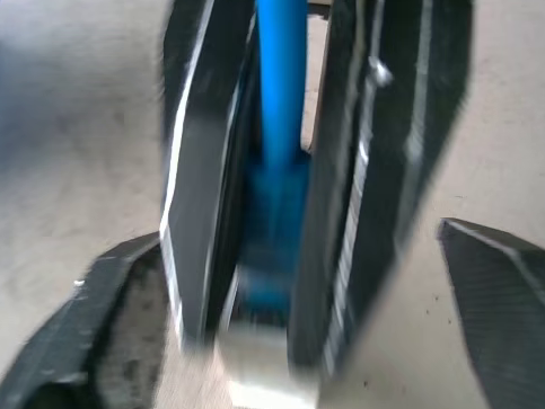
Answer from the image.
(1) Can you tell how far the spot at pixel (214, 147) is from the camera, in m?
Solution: Somewhere near 0.061 meters.
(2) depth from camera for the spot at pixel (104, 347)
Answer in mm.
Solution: Approximately 63 millimeters.
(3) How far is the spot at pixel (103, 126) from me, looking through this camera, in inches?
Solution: Its depth is about 6.3 inches.
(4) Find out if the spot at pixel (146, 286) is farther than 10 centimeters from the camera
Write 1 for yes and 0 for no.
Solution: 0
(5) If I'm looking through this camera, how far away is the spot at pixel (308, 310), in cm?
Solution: Approximately 6.1 centimeters.
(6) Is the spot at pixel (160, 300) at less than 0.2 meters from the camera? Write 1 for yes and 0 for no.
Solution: 1
